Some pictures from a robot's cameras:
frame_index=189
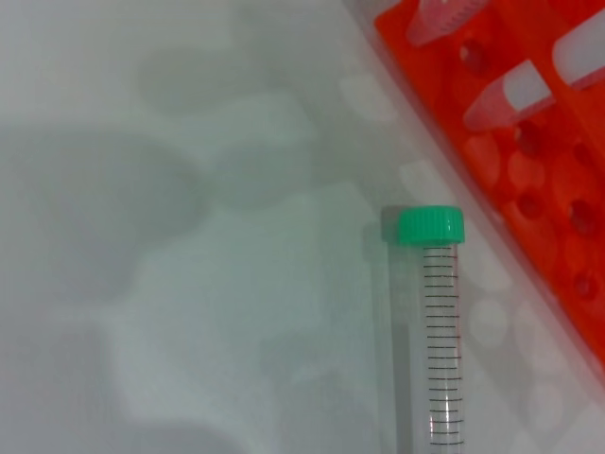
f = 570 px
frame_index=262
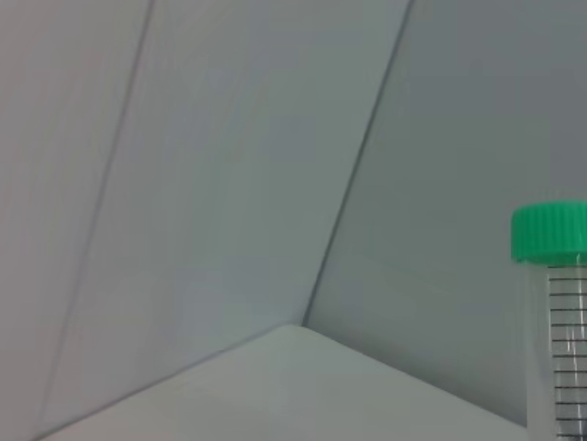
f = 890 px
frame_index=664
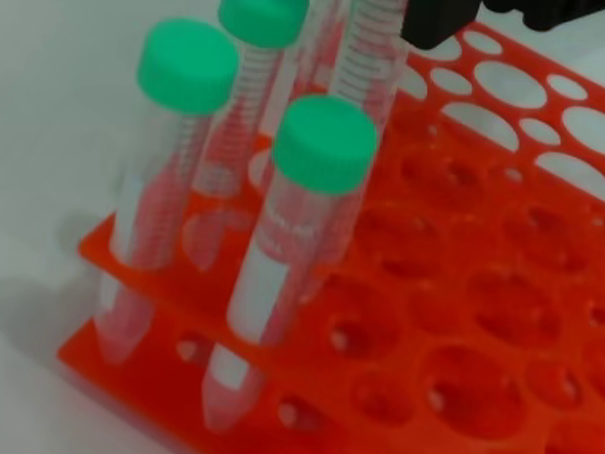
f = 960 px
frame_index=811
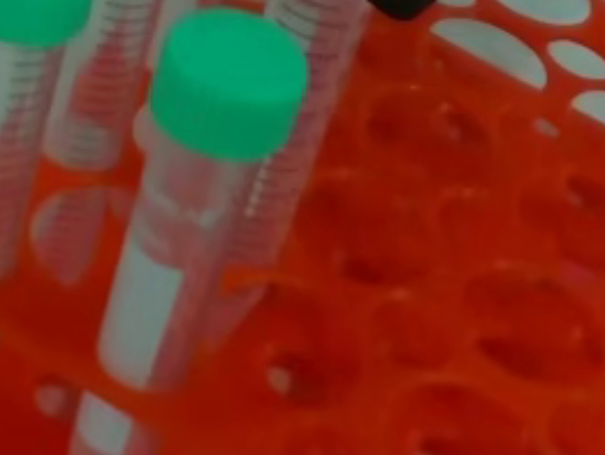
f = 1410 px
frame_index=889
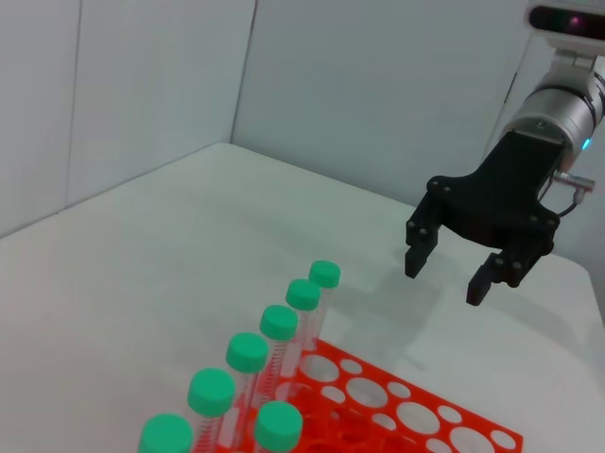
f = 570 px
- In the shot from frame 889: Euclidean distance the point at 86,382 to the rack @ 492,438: 0.27m
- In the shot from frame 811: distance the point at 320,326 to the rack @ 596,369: 0.05m
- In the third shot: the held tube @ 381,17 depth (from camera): 0.23m
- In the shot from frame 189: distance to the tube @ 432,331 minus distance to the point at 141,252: 0.03m
